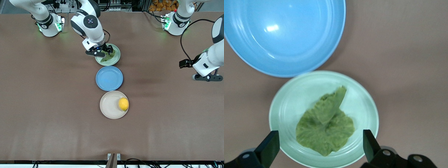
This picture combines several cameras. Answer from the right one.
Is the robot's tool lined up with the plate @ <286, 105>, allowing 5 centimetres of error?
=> no
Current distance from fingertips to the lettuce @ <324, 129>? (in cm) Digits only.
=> 11.4
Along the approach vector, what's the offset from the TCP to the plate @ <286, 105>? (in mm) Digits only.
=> 112
